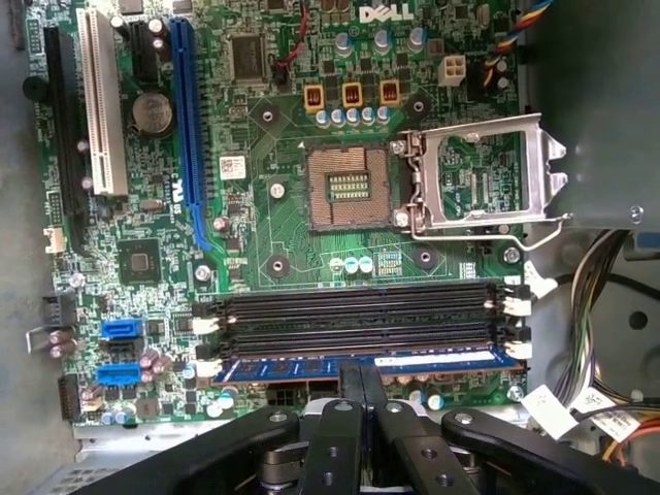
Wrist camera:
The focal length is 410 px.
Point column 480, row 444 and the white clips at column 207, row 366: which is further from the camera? white clips at column 207, row 366
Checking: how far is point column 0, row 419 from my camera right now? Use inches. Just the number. 7.2
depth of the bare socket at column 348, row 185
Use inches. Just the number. 8.0
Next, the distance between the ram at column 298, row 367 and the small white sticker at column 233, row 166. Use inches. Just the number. 4.1
